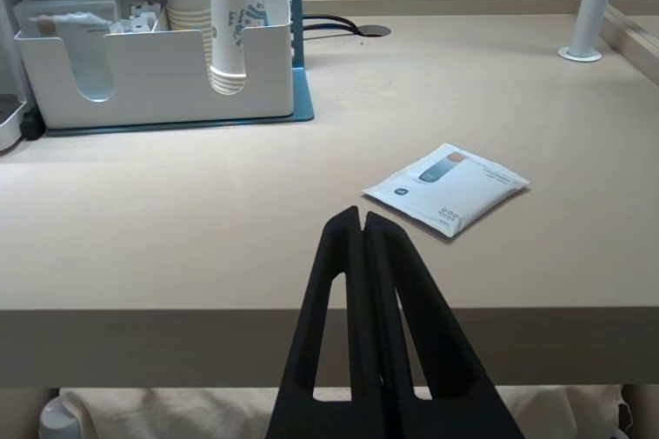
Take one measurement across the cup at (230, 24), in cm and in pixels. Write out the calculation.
True size ≈ 5.6 cm
Edge pixels: (211, 25), (266, 24)
Size in pixels = sqrt((266 - 211)^2 + (25 - 24)^2) = 55 px
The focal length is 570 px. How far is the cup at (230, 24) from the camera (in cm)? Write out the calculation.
Distance from the camera = focal length * true size / size in pixels = 570 * 5.6 / 55 = 58.0 cm
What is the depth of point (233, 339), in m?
0.422
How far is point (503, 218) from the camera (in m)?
0.484
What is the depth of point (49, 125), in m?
0.618
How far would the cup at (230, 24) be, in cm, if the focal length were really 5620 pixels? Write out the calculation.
Distance from the camera = focal length * true size / size in pixels = 5620 * 5.6 / 55 = 572.2 cm
